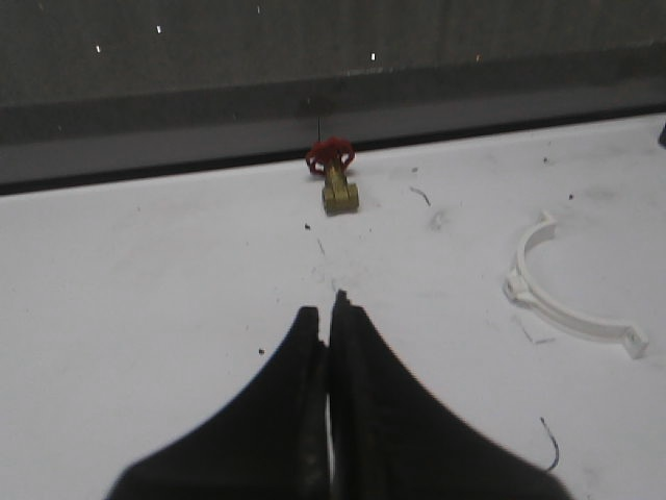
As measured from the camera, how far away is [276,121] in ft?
1.794

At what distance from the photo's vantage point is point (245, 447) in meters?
0.065

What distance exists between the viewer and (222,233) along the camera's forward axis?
492 mm

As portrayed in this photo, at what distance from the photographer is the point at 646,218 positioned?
50.0cm

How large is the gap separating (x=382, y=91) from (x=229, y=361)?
322mm

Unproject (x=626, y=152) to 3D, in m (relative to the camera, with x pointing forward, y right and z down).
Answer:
(0.584, 0.332, -0.084)

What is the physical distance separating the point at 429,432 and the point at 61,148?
547mm

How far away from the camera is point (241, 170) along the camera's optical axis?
0.567 metres

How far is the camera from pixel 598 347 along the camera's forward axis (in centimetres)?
38.9

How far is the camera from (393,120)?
1.888 feet

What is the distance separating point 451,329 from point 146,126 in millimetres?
357

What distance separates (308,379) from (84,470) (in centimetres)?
30.8

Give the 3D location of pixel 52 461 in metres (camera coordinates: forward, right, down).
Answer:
(0.330, -0.180, 0.151)

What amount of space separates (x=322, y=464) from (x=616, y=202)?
535mm

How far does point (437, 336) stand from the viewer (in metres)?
0.399

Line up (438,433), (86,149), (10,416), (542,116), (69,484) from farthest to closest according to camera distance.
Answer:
(542,116), (86,149), (10,416), (69,484), (438,433)

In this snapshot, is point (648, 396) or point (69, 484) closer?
point (69, 484)

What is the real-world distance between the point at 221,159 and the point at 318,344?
47.9 cm

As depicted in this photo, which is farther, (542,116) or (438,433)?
(542,116)

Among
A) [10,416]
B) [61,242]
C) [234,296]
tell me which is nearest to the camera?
[10,416]

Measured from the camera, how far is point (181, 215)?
51.1cm

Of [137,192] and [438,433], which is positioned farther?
[137,192]

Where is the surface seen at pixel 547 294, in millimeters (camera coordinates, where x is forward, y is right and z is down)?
(408, 170, 54)
